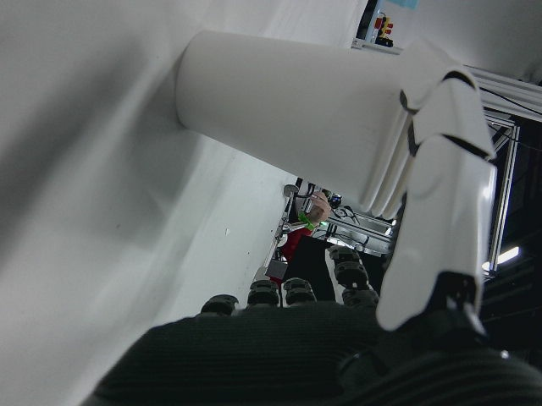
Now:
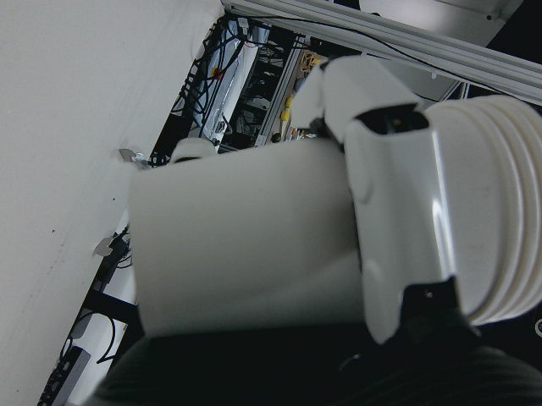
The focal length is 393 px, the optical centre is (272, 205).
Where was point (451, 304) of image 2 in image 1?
on the gripper
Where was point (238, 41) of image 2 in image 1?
hidden
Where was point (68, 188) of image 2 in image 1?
[262, 215]
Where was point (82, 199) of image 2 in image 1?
[263, 227]
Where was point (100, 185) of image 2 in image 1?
[271, 216]
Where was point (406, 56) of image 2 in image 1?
[522, 108]
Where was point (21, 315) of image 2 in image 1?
hidden
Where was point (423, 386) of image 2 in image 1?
on the gripper
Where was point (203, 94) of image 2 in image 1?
hidden
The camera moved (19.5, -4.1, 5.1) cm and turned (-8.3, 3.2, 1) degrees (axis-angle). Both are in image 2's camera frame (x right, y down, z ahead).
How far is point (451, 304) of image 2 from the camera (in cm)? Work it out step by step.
Match in image 1: it moves with the camera, so can't triangulate
Depth ≈ 7.3 cm
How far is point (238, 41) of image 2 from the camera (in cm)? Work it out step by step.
Match in image 1: hidden, so can't triangulate
Depth ≈ 91.9 cm
